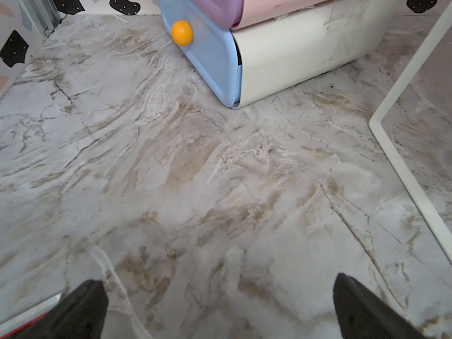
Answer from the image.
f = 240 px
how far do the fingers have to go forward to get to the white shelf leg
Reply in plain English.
Moving straight along its axis, the tool tip reaches the level of the white shelf leg after 7.0 centimeters.
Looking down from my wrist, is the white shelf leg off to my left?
Nope
